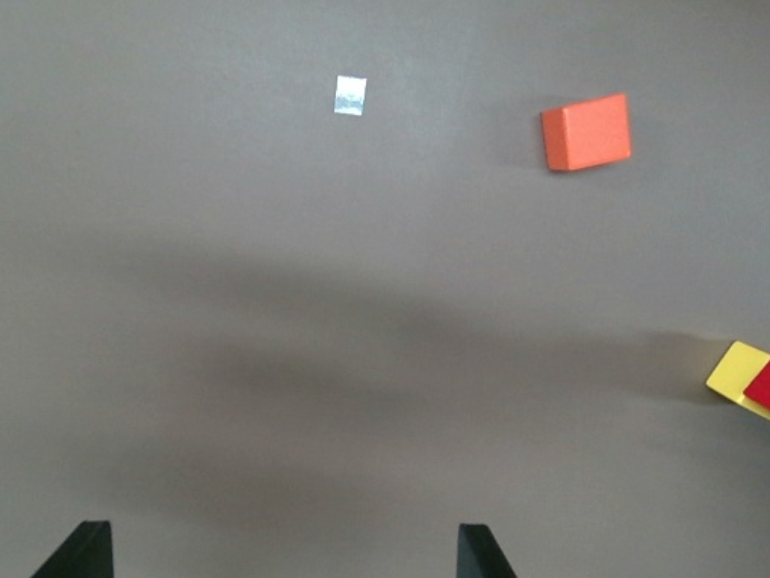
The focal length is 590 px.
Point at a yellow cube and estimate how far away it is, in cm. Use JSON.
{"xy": [745, 360], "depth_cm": 52.3}
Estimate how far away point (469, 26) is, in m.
0.480
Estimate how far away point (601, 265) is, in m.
0.530
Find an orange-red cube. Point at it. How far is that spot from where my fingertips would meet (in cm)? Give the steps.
Where the fingertips would meet: at (287, 536), depth ≈ 16.4 cm
Orange-red cube: at (586, 133), depth ≈ 45.5 cm
Ahead = object depth − fingertip depth = 45.5 − 16.4 = 29.1 cm
Right of the fingertips ≈ 21.5 cm
Down from the fingertips ≈ -20.4 cm
Straight-line distance = √(ahead² + right² + down²) = √(29.1² + 21.5² + (-20.4)²) = 41.5 cm
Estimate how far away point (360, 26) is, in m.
0.480
